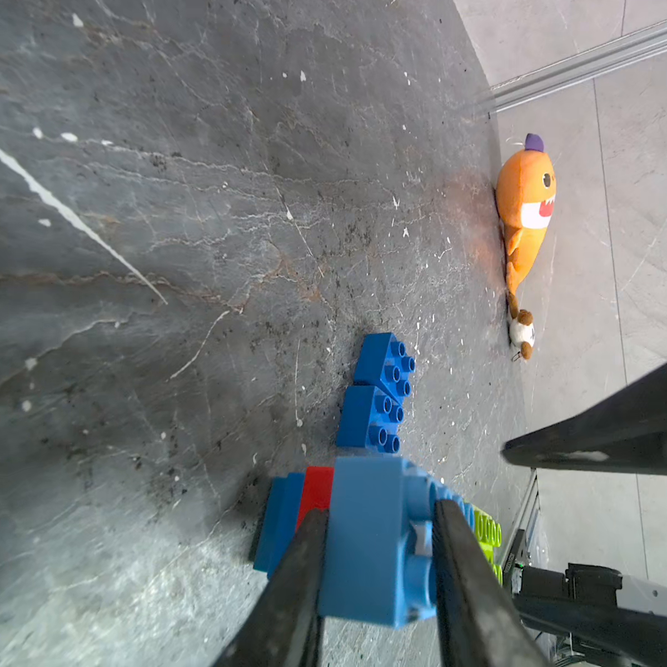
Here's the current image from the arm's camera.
Input: The red block, left or right of the fingertips, and how much?
Output: 2.0 cm to the left
Input: What distance along the pointing axis separates the jaws from the red block?
Output: 3.0 cm
